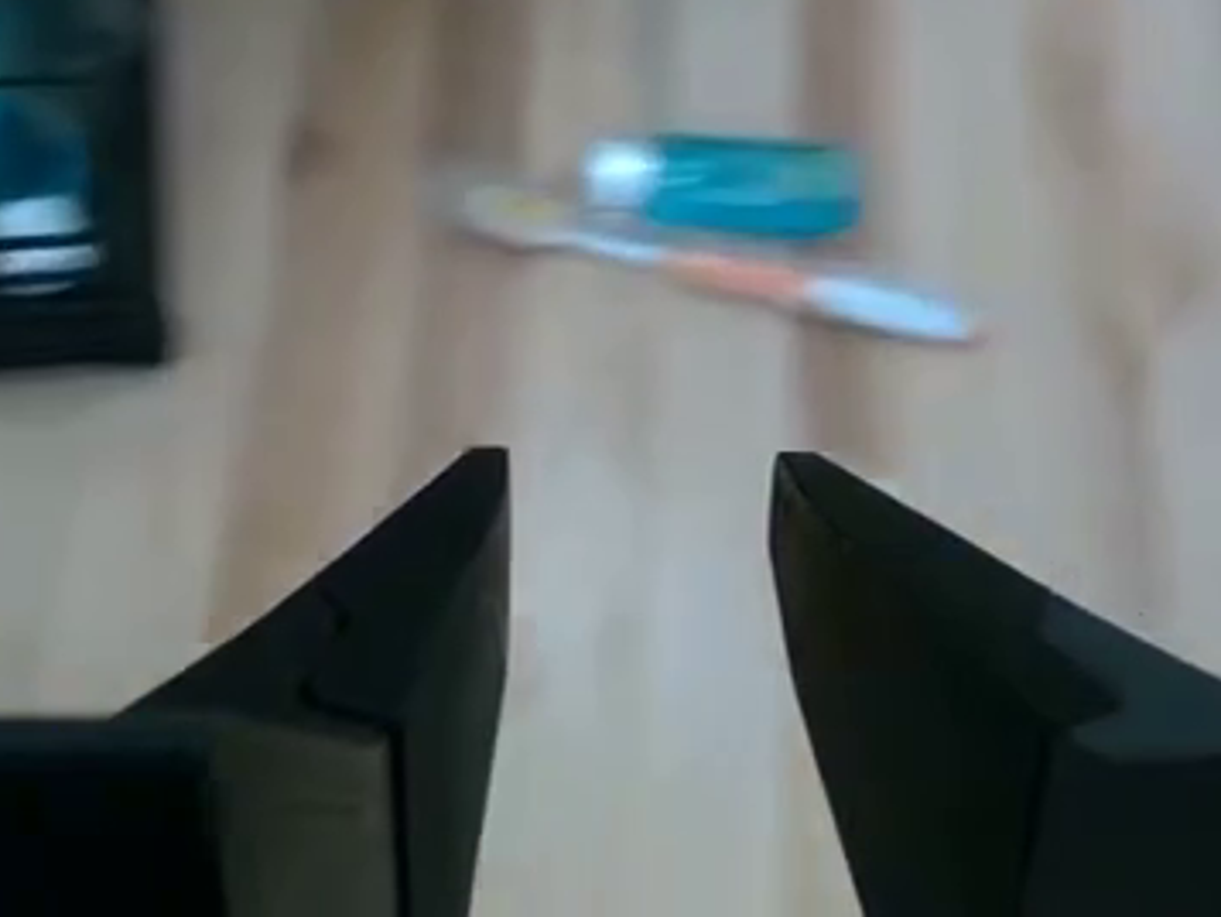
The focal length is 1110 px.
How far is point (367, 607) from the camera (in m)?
0.07
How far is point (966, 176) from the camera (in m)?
0.40
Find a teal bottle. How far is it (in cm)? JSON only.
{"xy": [747, 186], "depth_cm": 36.5}
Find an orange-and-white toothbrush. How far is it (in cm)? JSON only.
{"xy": [511, 213], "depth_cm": 36.7}
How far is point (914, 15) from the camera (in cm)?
42.0
